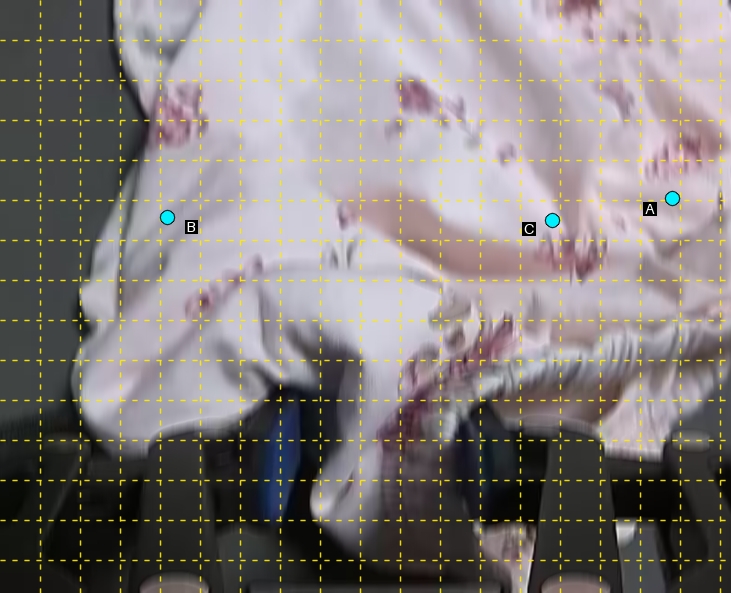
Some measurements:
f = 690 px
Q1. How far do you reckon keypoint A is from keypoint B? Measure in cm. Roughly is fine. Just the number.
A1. 16

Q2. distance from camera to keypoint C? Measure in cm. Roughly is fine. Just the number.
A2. 19

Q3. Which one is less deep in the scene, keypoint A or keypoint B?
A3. keypoint B

